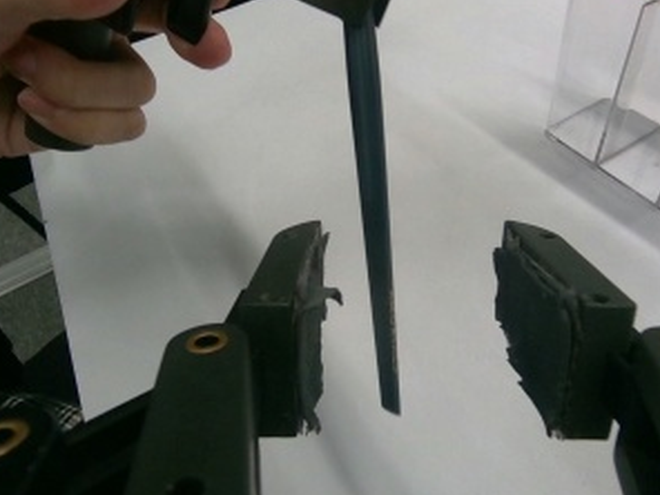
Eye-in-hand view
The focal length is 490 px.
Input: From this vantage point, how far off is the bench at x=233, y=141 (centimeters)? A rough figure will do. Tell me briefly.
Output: 35cm, roughly.
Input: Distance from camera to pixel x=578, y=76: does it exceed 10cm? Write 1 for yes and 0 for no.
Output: 1
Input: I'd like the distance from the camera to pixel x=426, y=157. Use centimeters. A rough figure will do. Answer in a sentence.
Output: I'd estimate 30cm.
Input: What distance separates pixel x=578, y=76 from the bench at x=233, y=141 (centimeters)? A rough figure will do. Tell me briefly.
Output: roughly 23cm
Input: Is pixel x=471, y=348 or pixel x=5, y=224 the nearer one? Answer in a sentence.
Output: Pixel x=471, y=348 is the nearer one.
